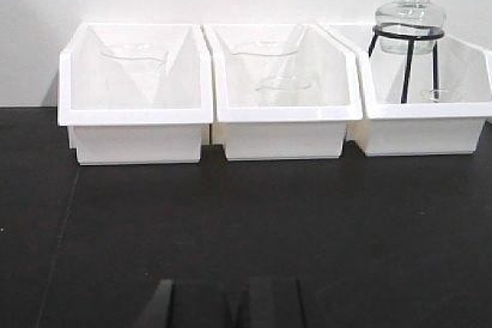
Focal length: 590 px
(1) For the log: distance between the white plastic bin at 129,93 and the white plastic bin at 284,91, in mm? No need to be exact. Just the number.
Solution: 199
